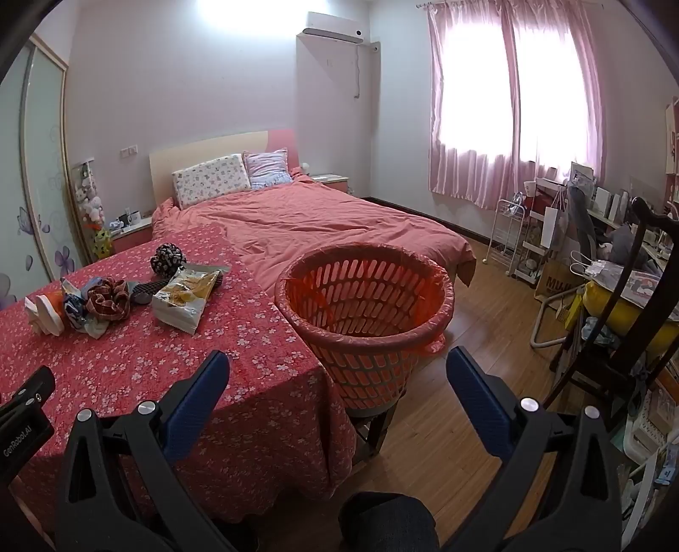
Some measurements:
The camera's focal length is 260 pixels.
What's the range from the camera to the silver chip bag at pixel 184,297? Round it. Depth: 0.29 meters.
what depth is the white rack at pixel 506,237 at
Round it. It's 1.94 meters away.
How far is the black dotted scrunchie at pixel 168,256 from where the picture was taken? Round it. About 0.37 meters from the camera.
Identify whichever of the liner at pixel 364,314 and the red duvet at pixel 323,229 lies farther from the camera. My answer is the red duvet.
Which one is closer to the lens, pixel 133,303 or pixel 492,262, in this image? Pretty sure it's pixel 133,303.
What's the straight distance from the black dotted scrunchie at pixel 168,256 over to the white rack at pixel 506,237? Round it. Looks like 2.36 meters.
Find which of pixel 438,291 and pixel 368,305 lies farther from the camera. Pixel 368,305.
